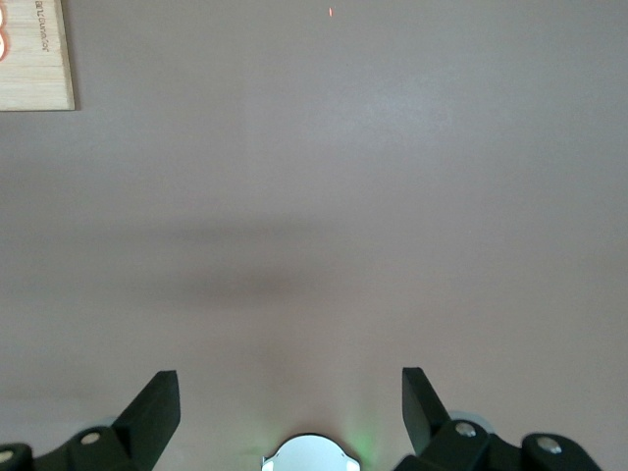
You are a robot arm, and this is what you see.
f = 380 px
the point at x=306, y=393 depth	0.70 m
the point at x=296, y=427 camera depth	0.72 m
viewer distance to the point at x=249, y=413	0.71 m
dist the point at x=296, y=427 to the point at x=236, y=134	0.54 m
depth of the point at x=153, y=106	0.61 m
the point at x=295, y=251 camera distance	0.65 m
the point at x=539, y=18 depth	0.57 m
Euclidean distance the point at x=295, y=251 to the point at x=249, y=413	0.33 m
